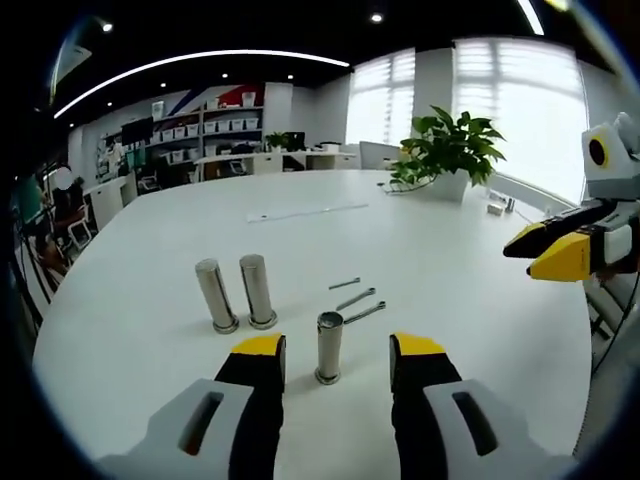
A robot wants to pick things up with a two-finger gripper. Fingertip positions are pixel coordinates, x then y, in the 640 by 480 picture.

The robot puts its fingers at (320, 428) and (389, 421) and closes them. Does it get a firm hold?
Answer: No

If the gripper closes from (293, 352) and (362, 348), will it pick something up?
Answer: Yes

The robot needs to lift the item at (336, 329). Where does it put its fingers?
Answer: [[300, 351], [356, 351]]

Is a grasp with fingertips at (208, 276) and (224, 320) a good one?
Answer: Yes

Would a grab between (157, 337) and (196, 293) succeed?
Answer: No

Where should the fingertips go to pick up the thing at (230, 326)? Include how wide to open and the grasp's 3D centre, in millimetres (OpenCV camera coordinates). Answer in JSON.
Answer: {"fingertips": [[196, 317], [233, 277]], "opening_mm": 56, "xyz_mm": [-95, 43, 151]}

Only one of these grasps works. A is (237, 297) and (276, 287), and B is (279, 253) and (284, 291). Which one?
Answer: A

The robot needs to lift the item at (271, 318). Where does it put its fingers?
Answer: [[246, 312], [267, 273]]

